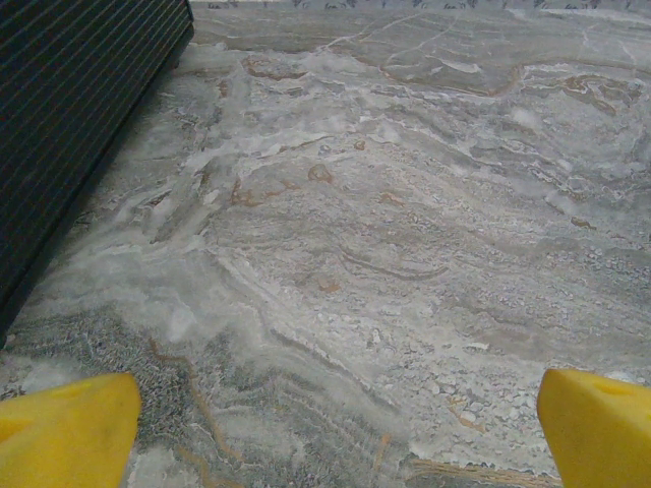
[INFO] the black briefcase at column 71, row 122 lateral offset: left 124 mm
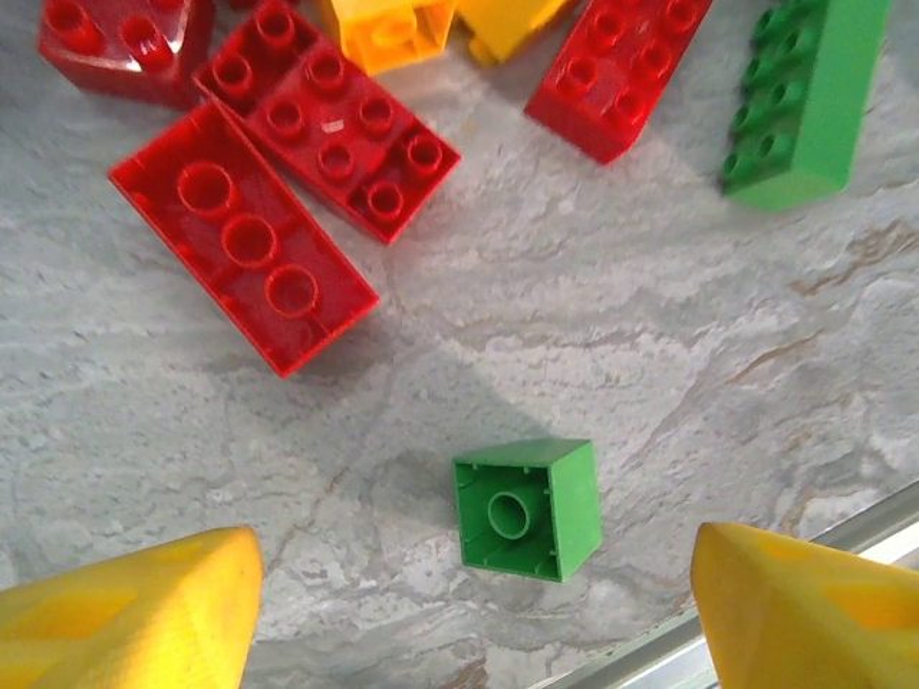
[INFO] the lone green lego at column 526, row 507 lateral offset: right 14 mm
